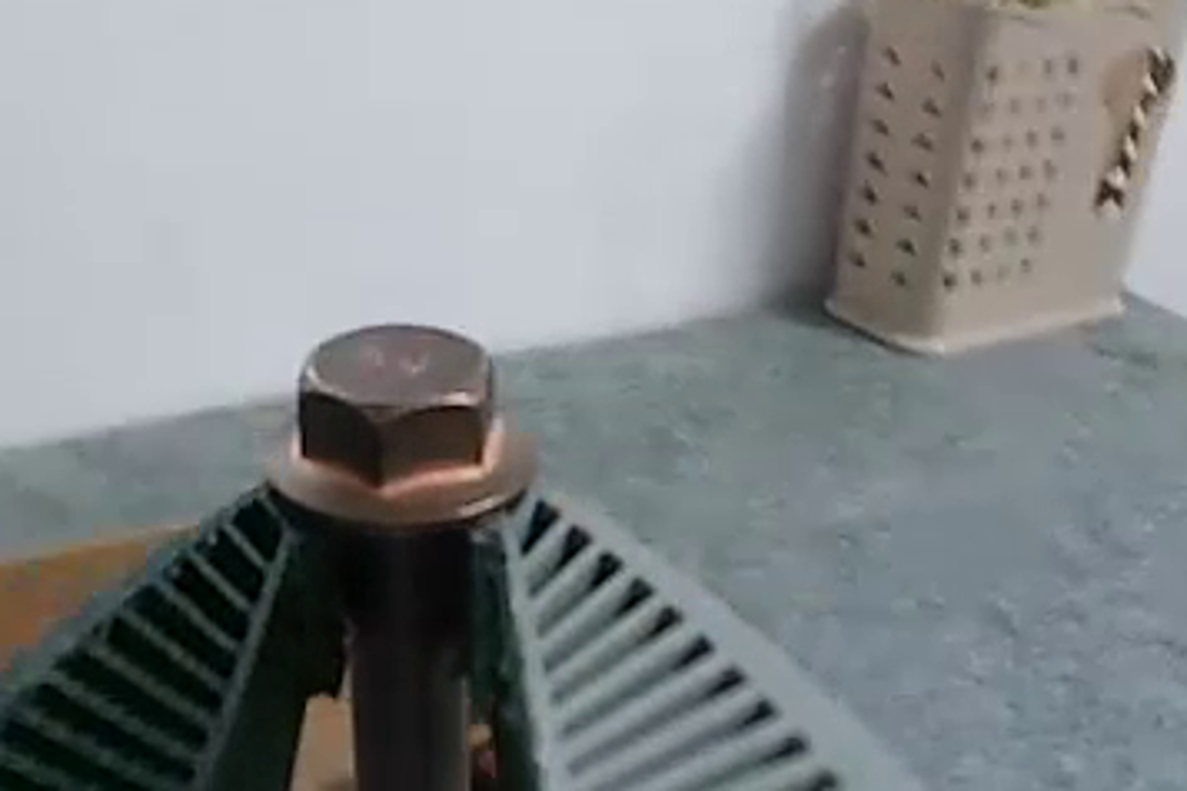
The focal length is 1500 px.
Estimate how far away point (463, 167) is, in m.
0.610
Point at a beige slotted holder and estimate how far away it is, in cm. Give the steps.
Location: (1005, 121)
Edge pixels: (989, 339), (1028, 9)
Size in the image = sqrt((1028 - 989)^2 + (339 - 9)^2) = 332 px
Physical size: about 15.7 cm
Distance = focal length * physical size / size in the image = 1500 * 15.7 / 332 = 70.9 cm
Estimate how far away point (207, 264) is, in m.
0.562
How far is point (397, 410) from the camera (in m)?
0.117
